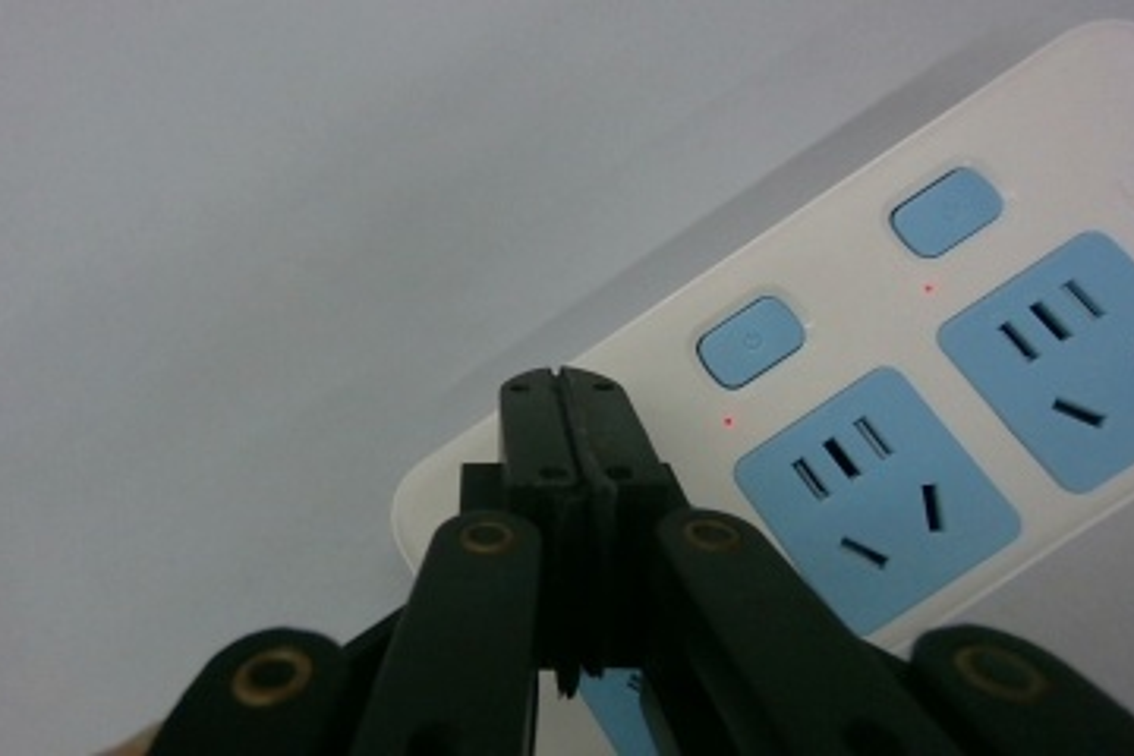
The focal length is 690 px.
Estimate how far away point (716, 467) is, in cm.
12.0
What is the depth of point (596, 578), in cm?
7.8
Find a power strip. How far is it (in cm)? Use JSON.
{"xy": [893, 382], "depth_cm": 11.8}
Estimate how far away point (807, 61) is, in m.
0.166
